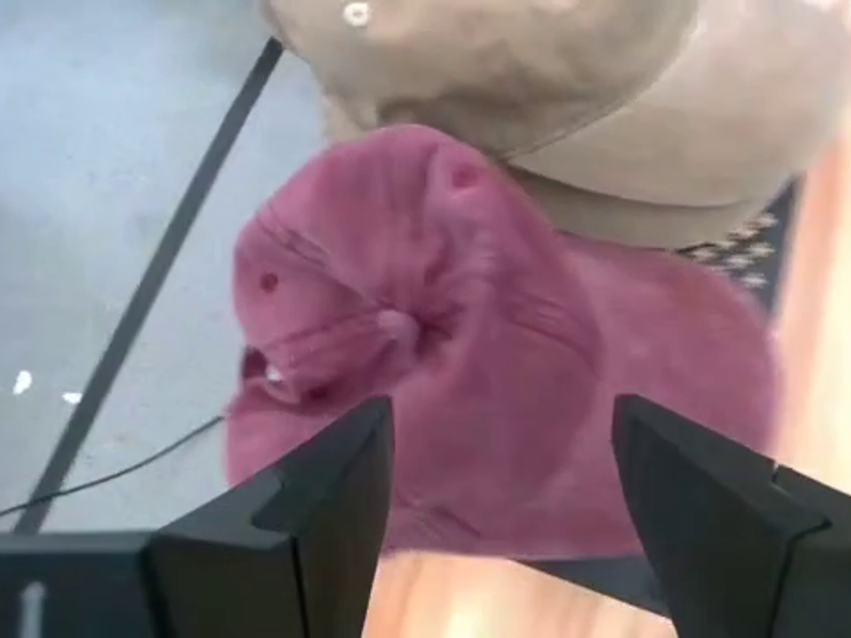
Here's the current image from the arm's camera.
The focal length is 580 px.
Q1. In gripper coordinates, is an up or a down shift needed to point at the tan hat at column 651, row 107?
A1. Up

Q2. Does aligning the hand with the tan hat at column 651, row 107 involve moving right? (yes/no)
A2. Yes

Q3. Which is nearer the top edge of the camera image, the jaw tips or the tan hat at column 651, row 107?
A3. The tan hat at column 651, row 107

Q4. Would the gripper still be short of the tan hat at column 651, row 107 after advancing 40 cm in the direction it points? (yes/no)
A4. No

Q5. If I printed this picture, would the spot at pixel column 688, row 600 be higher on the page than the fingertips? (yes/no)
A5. No

